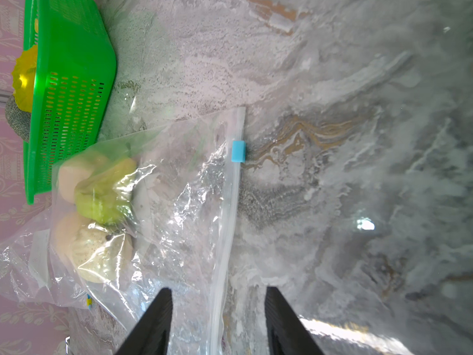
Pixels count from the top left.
Question: left or right for the green basket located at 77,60
[A] right
[B] left
Answer: [B] left

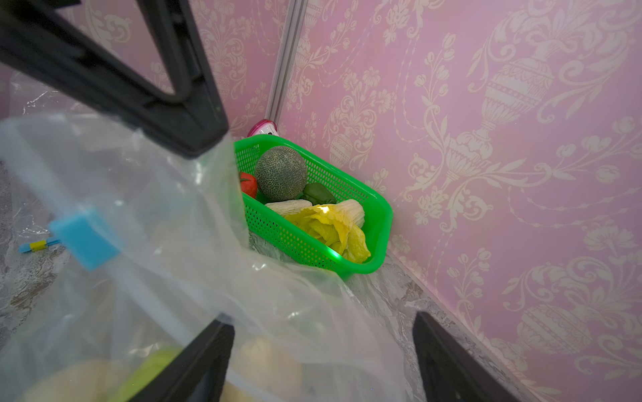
Question: left or right for the green fruit located at 282,169
[A] right
[B] left
Answer: [B] left

